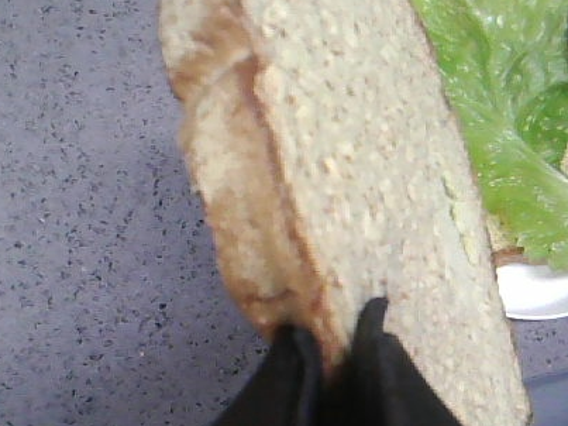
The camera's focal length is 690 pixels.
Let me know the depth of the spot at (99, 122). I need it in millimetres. 314 millimeters
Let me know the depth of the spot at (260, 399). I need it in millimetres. 94 millimeters
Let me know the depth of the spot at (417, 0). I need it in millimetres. 314 millimeters
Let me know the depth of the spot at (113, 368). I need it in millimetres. 274 millimeters
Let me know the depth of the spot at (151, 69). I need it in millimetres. 331 millimeters
